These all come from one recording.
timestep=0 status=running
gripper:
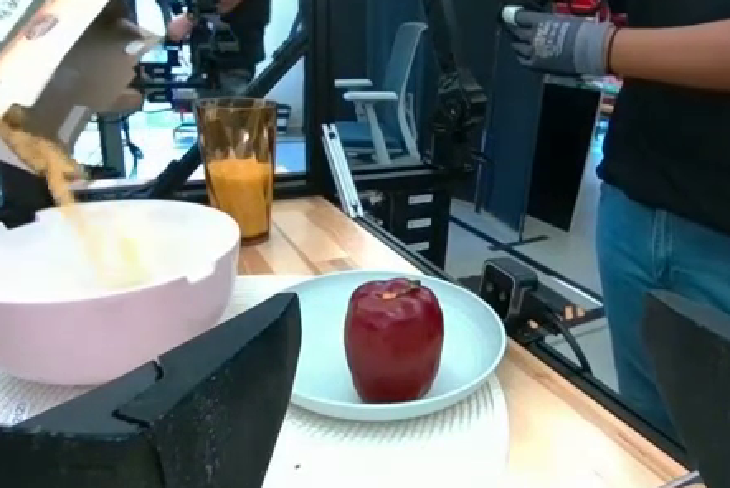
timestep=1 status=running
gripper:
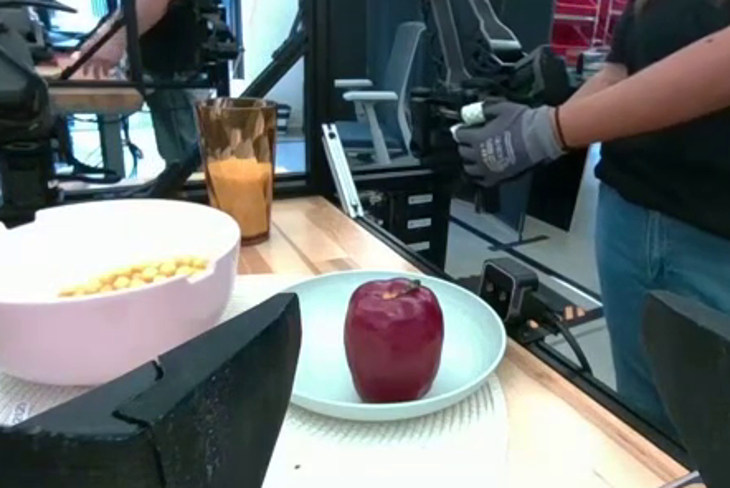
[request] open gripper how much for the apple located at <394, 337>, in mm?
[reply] Looks like 63 millimetres.
